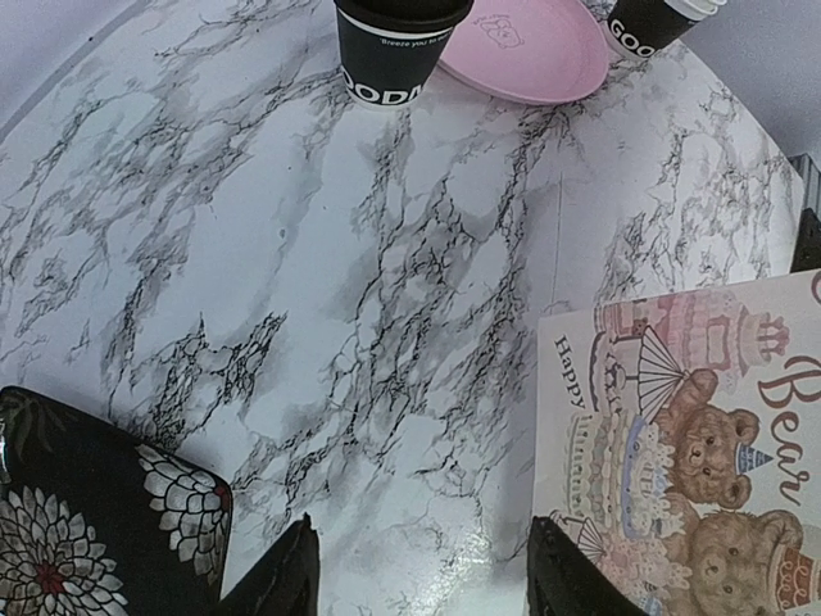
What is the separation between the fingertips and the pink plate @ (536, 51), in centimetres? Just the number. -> 40.3
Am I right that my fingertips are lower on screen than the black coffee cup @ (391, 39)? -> yes
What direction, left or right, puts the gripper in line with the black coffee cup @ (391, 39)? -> left
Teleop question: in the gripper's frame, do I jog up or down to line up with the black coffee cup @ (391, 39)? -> up
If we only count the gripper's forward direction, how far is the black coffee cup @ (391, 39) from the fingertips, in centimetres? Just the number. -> 19.9
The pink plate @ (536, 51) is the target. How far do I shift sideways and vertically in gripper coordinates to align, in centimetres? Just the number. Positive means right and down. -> 10.8, -16.8
